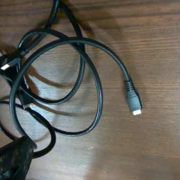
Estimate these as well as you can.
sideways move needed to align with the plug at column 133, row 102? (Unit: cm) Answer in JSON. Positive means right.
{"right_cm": 2.4}
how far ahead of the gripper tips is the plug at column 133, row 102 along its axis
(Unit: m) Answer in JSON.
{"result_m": 0.088}
